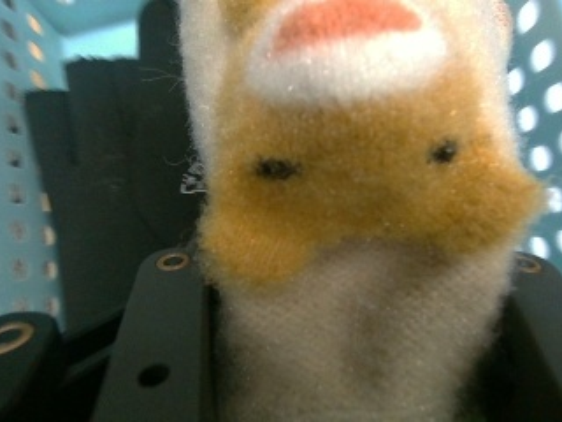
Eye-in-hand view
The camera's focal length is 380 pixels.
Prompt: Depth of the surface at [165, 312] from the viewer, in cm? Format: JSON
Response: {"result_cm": 6.7}

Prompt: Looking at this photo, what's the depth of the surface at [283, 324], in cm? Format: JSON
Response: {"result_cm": 6.5}

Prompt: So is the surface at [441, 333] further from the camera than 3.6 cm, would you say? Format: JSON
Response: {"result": true}

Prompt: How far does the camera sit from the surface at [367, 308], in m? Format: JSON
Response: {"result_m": 0.064}

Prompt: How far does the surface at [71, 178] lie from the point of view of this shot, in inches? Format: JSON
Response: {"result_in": 6.3}

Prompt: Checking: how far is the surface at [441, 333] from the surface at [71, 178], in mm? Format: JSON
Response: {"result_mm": 153}

